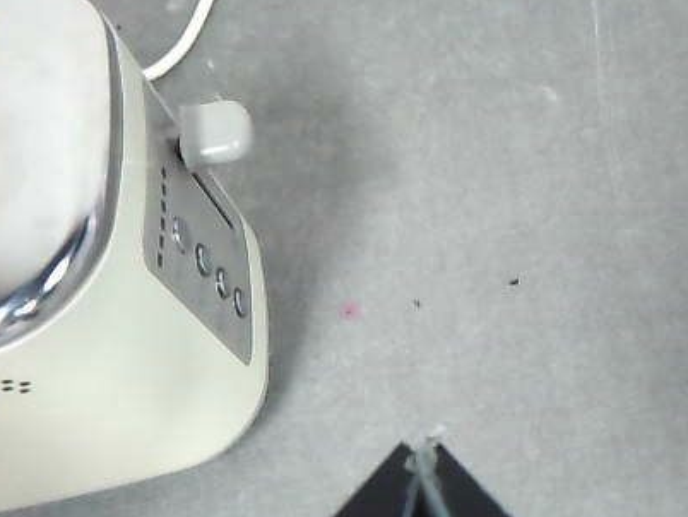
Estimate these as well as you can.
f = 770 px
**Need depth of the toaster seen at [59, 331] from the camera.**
9.8 in

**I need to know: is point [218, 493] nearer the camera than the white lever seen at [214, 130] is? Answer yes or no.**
no

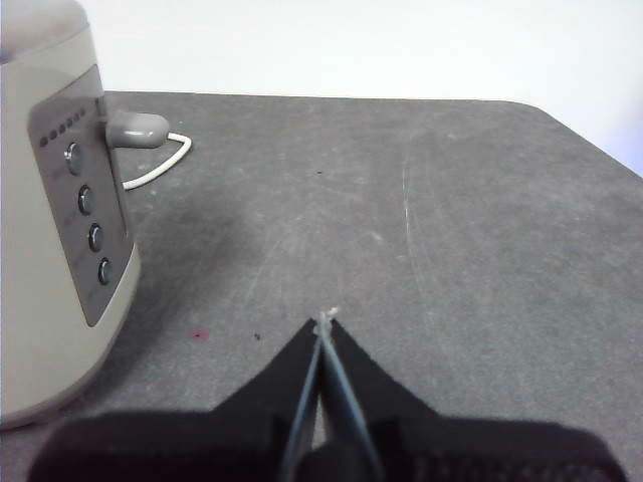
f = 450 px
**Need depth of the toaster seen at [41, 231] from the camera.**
7.1 in

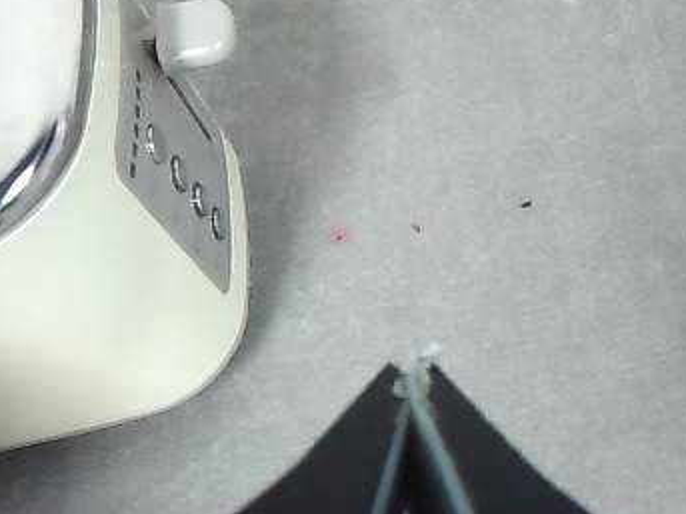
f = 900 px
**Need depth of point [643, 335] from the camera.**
14.9 in

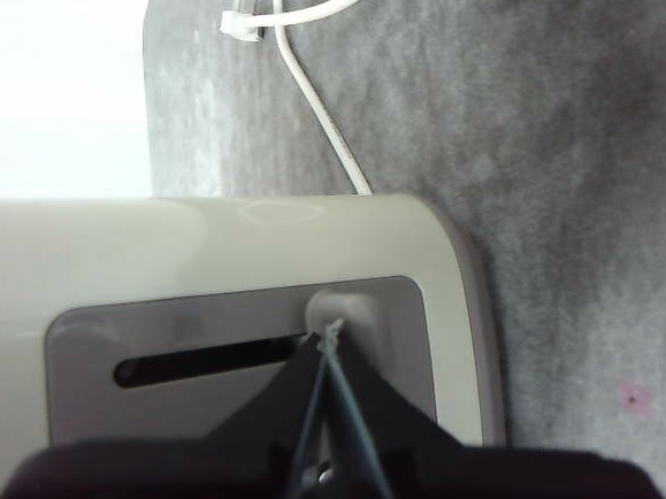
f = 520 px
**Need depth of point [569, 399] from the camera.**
7.0 in

